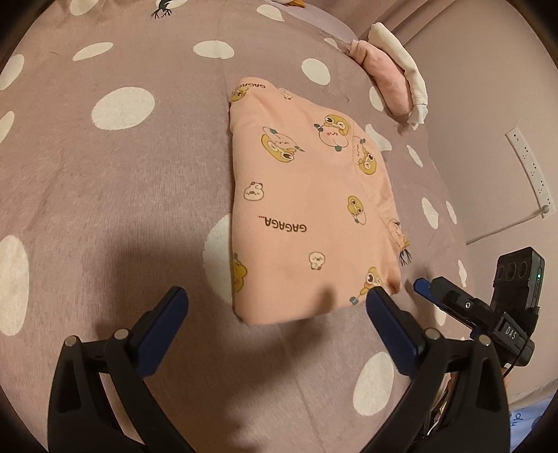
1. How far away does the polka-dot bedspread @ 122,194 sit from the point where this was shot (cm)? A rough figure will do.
It's roughly 11 cm from the lens.
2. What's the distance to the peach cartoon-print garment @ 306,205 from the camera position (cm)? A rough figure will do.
Roughly 15 cm from the viewpoint.
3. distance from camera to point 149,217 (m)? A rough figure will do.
Somewhere near 0.12 m.
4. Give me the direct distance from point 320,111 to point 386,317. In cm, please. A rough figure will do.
That's roughly 21 cm.
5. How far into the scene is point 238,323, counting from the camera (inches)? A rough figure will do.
5 in or so.
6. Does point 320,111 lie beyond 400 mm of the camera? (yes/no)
no
